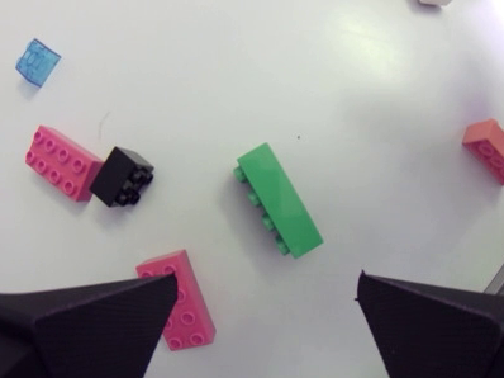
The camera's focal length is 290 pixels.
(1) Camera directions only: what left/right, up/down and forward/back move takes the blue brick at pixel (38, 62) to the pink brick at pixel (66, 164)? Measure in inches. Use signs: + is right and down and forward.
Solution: [+2, +3, +0]
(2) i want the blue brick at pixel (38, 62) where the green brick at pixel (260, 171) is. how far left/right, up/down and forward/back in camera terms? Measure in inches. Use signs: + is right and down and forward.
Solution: [+7, +4, +0]
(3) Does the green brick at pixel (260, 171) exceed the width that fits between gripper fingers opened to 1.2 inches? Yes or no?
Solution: No.
